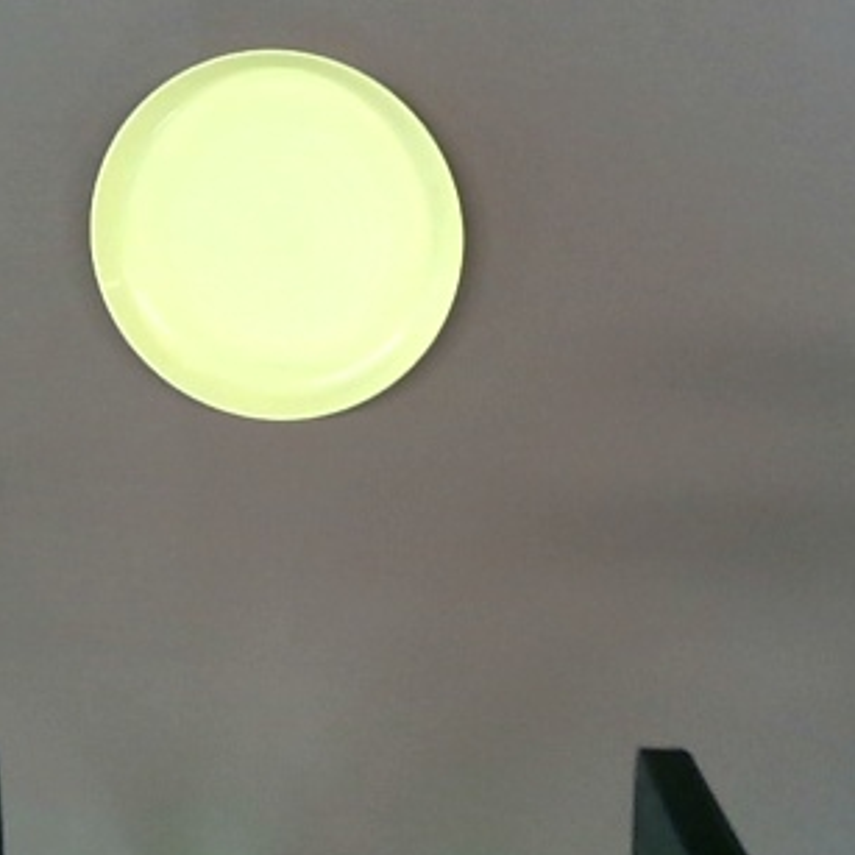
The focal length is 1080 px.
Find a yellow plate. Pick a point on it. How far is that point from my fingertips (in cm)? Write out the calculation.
Where the fingertips would meet: at (328, 775), depth ~ 16.4 cm
Yellow plate: at (277, 204), depth ~ 54.4 cm
Ahead = object depth - fingertip depth = 54.4 - 16.4 = 38.0 cm
Right of the fingertips ~ -5.1 cm
Down from the fingertips ~ -15.0 cm
Total distance = sqrt(ahead**2 + right**2 + down**2) = sqrt(38.0**2 + (-5.1)**2 + (-15.0)**2) = 41.2 cm
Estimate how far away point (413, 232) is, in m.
0.546
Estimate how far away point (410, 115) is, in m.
0.520
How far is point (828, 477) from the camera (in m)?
0.586
